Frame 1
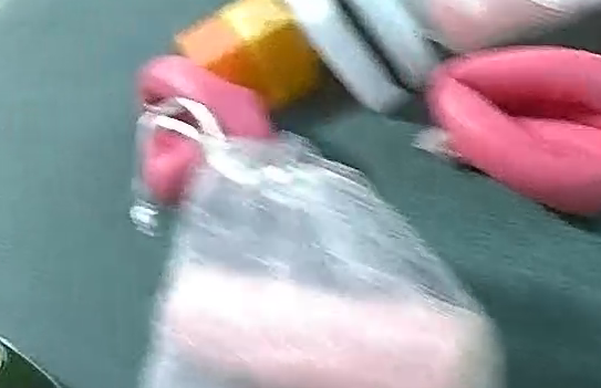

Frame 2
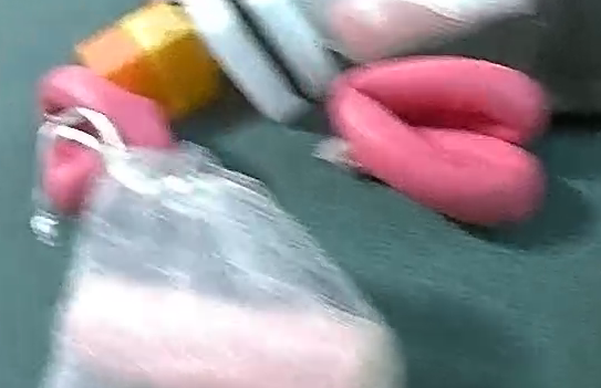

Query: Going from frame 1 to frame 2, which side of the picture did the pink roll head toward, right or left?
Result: Left.
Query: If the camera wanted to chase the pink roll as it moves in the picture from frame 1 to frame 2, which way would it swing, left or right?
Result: Left.
